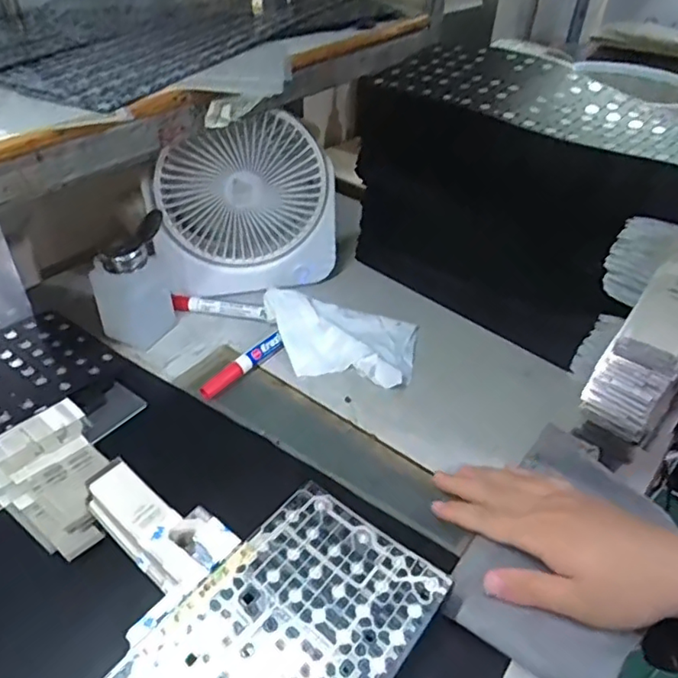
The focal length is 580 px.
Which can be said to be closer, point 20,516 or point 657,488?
point 20,516

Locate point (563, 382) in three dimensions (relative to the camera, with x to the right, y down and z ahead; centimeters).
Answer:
(21.3, 4.1, 54.5)

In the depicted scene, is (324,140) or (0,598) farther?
(324,140)

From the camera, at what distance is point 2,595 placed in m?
0.373

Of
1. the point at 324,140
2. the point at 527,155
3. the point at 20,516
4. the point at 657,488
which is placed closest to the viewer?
the point at 20,516

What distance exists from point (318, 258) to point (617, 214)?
1.022ft

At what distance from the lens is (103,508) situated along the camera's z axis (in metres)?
0.395

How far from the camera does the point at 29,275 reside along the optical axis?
26.93 inches

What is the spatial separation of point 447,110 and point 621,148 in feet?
0.496

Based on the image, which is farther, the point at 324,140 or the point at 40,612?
the point at 324,140

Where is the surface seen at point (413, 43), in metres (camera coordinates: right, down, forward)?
(0.075, -0.299, 0.582)

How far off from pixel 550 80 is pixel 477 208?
0.125 meters

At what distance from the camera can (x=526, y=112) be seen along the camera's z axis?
475 mm

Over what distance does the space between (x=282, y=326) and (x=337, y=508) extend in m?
0.221

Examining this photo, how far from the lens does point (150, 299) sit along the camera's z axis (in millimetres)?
577

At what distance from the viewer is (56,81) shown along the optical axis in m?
0.399

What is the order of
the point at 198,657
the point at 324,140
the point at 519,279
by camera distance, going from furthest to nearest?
the point at 324,140, the point at 519,279, the point at 198,657

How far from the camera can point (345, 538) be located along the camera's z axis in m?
0.386

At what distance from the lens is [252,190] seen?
574 mm

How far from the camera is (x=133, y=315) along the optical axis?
0.563 m

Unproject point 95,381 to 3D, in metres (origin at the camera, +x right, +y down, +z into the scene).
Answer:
(-0.214, 0.037, 0.507)

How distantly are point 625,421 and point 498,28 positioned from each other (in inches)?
44.46

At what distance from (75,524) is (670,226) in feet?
1.545
